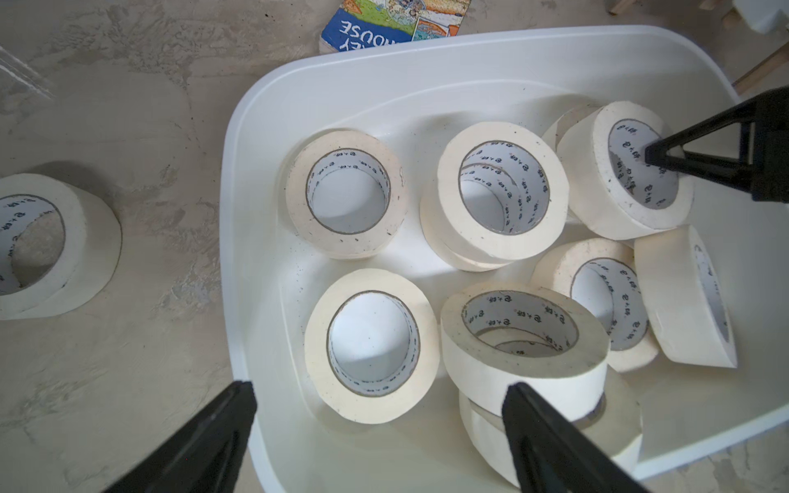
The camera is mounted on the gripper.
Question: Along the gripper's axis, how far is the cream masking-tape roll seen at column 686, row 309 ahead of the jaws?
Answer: ~10.9 centimeters

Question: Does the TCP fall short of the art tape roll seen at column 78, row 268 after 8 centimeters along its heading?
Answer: yes

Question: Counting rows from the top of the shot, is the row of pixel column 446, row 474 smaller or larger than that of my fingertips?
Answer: larger

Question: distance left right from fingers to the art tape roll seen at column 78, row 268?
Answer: 25.6 centimeters to the left

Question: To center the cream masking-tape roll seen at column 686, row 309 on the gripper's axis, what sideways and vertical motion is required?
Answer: 23.8 centimeters to the right / 5.6 centimeters down

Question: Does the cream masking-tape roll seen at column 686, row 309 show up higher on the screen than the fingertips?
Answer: yes

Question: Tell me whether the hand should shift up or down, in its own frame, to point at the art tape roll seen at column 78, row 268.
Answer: down

